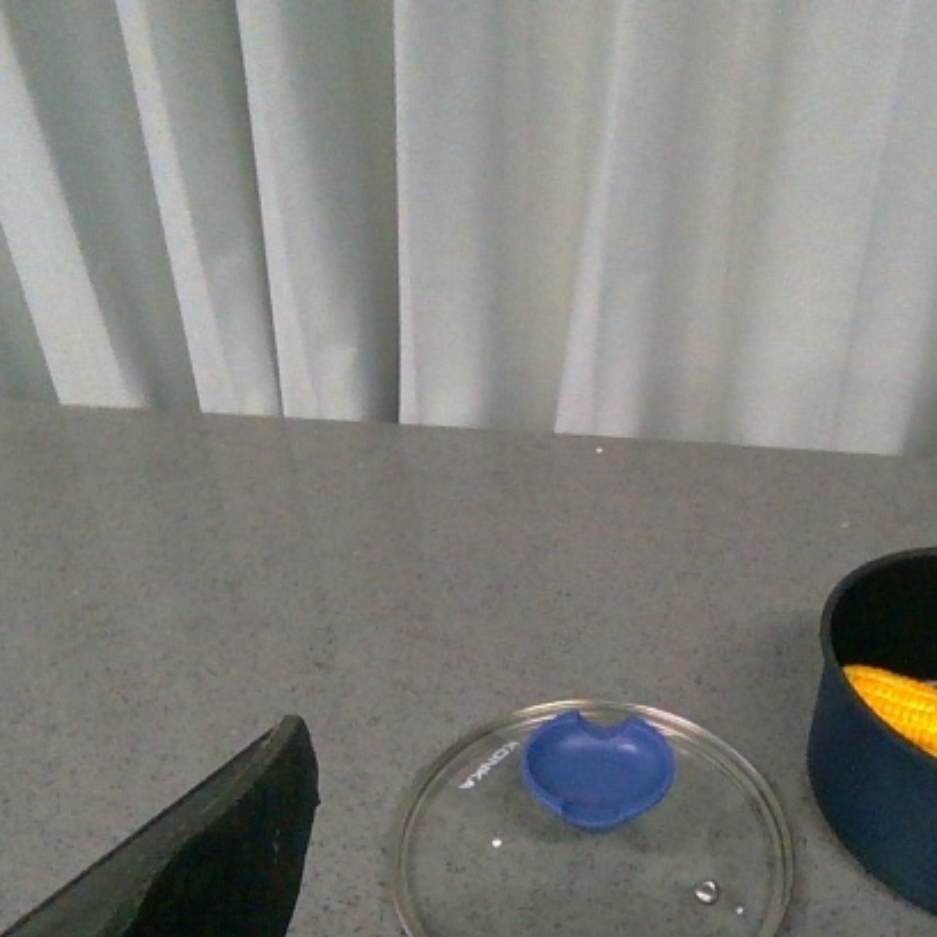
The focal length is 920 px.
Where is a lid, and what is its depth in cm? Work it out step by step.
Pixel: (594, 860)
Edges: (396, 854), (791, 878)
Apparent size = sqrt((791 - 396)^2 + (878 - 854)^2) = 396 px
True size: about 16.5 cm
Distance from the camera = focal length * true size / apparent size = 920 * 16.5 / 396 = 38.3 cm
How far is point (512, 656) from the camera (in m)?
0.505
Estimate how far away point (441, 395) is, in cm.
74.2
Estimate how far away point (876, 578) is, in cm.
43.4
